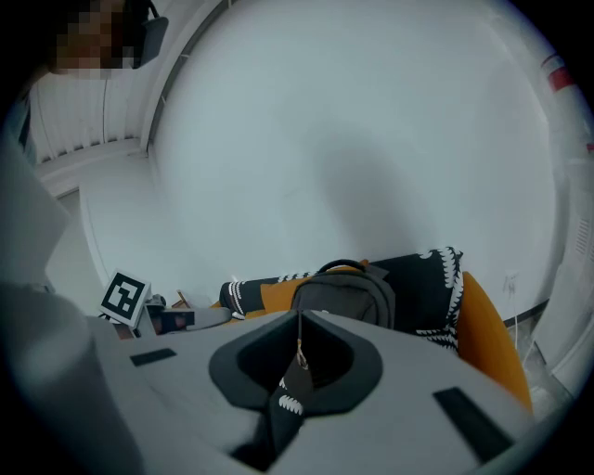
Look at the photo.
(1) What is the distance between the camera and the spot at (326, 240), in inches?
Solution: 22.6 inches.
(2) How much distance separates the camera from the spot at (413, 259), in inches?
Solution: 15.7 inches.
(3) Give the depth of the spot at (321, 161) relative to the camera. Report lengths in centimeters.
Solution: 47.1 centimeters.
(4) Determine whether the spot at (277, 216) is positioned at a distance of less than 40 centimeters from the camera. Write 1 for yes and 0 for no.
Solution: 0
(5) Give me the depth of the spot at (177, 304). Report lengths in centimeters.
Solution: 117.3 centimeters.
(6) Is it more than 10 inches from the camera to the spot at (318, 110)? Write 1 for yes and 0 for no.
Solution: 1
